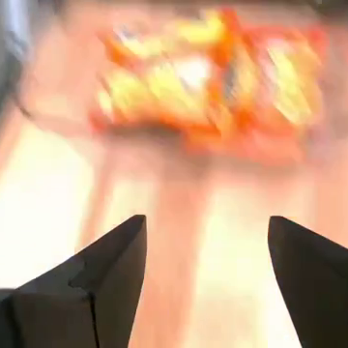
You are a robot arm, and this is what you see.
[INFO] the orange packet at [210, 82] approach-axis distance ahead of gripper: 0.159 m
